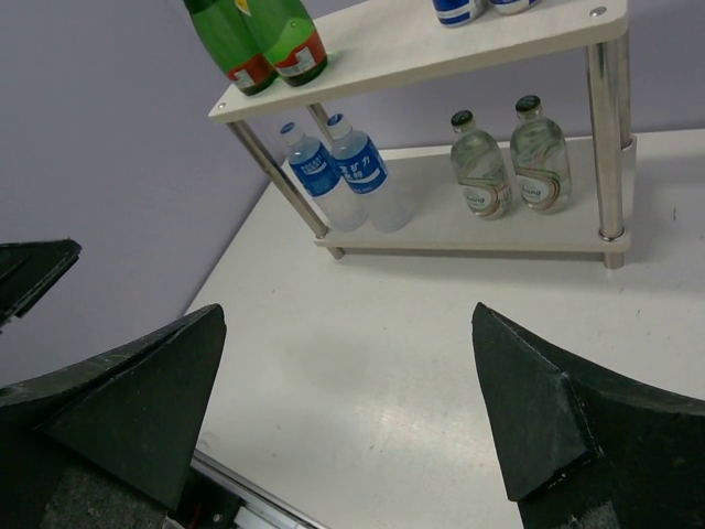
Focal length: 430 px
(1) How far is the point at (340,49) from where the picture was taken?
Solution: 52.0 cm
(2) Is it the point at (99,157) or the point at (552,322) that's farther from the camera?
Solution: The point at (99,157)
(3) More than 80 cm between the camera and the point at (375,370)? (Y/N)
Solution: N
(4) Measure how far the point at (340,49) and the point at (552,322) are from each other.
Solution: 43.7 cm
(5) Say the depth of the point at (271,436).
Solution: 66.2 cm
(6) Give the 3D distance separating the point at (271,436) and the point at (509,299).
Solution: 41.3 cm
(7) is the camera less than 100 cm away from the point at (509,299)
(Y/N)
Solution: Y
(8) For this image, determine the depth of the point at (283,217).
Solution: 98.7 cm
